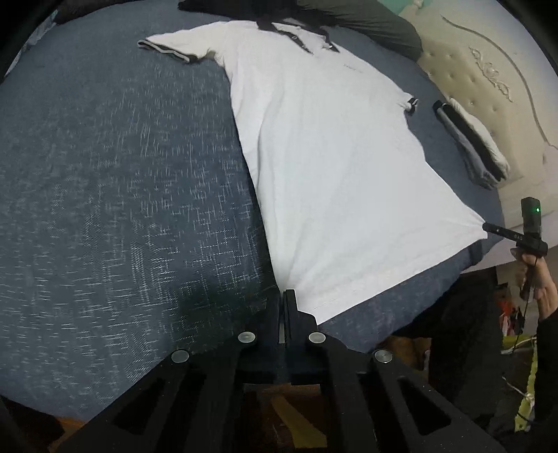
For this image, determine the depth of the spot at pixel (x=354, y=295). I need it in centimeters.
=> Somewhere near 22.9cm.
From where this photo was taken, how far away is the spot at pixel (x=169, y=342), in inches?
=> The camera is 5.8in from the spot at pixel (x=169, y=342).
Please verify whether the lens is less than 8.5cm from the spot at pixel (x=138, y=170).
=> No
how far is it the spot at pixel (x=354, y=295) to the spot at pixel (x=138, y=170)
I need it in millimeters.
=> Estimated: 274mm.
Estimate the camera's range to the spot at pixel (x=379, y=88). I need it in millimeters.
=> 442mm from the camera.
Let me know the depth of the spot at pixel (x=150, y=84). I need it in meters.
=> About 0.208m.
